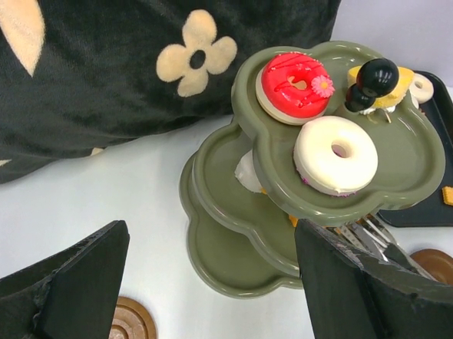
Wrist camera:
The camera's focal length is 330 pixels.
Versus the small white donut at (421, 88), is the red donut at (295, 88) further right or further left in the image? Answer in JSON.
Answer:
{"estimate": "left"}
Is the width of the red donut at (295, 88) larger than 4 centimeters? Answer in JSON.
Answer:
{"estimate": true}
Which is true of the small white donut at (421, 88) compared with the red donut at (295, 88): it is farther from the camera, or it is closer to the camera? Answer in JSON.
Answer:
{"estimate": "farther"}
